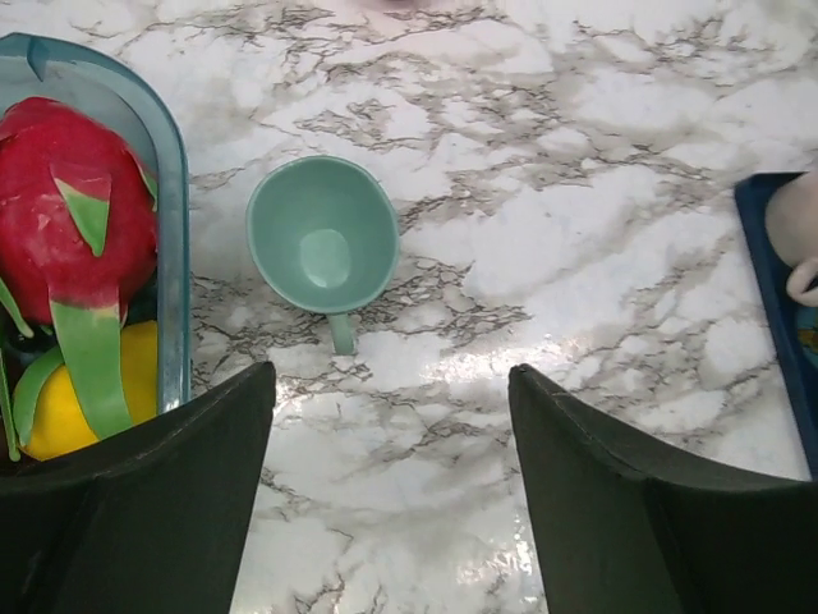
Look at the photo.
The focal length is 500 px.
If a spotlight crossed the photo starting at the right edge, would it light the dragon fruit @ 70,193 after or before lighting the centre? Answer: after
Suppose a laser rangefinder on the camera measures both. Which reflection returns sooner, the dragon fruit @ 70,193 or the teal mug? Answer: the dragon fruit
If the arm slides the dragon fruit @ 70,193 to the left in the image, does that move it away from or toward the teal mug? Answer: away from
Which direction, left or right, do you sweep the teal mug to get it closer to the gripper, as the camera sees it? Answer: right
With col = int(2 * x / width), which index would the teal bin @ 173,256 get, column 0 or column 1? Answer: column 0
If a curtain were drawn across the photo starting from the right edge, would the teal bin @ 173,256 be hidden before the centre is? Answer: no
